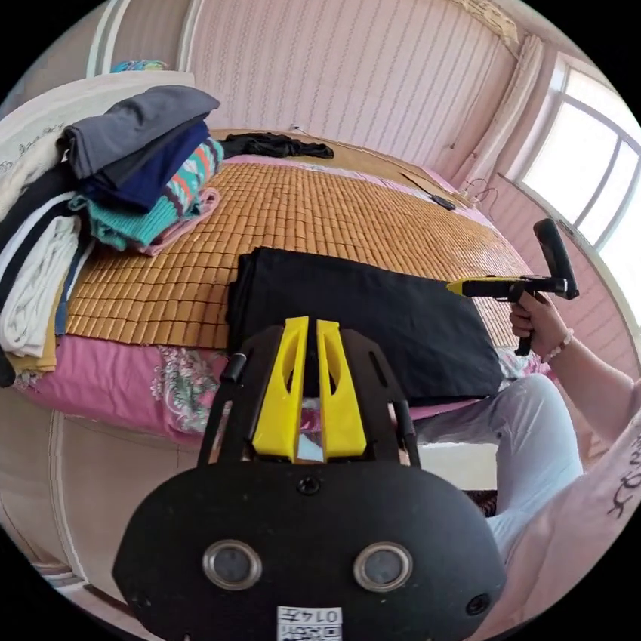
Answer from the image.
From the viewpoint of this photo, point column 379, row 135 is 1585 mm away.
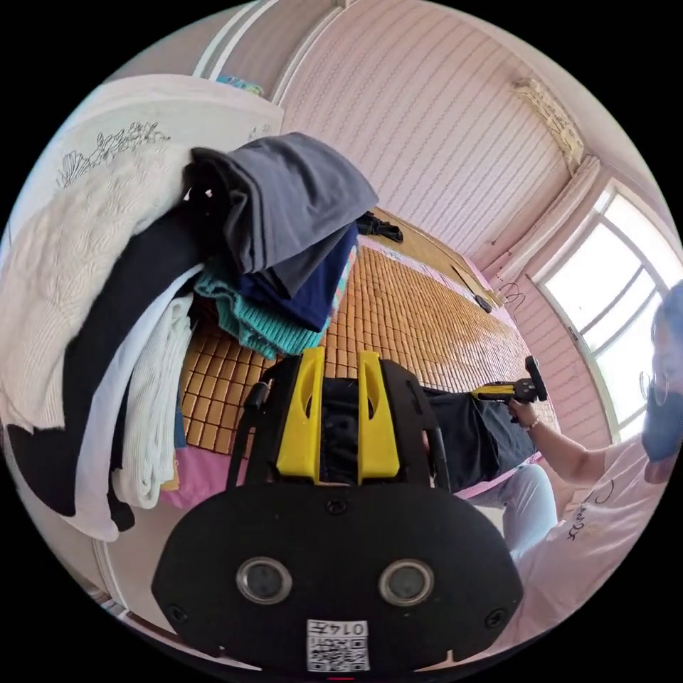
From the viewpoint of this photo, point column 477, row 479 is 403 mm away.
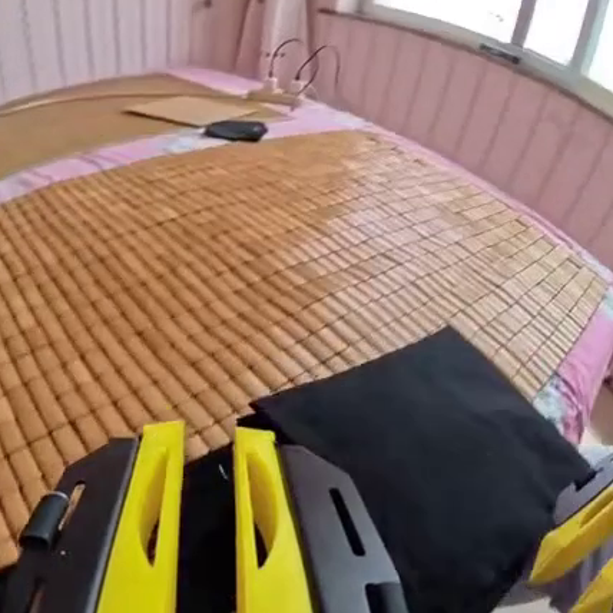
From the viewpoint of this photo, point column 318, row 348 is 533 mm away.
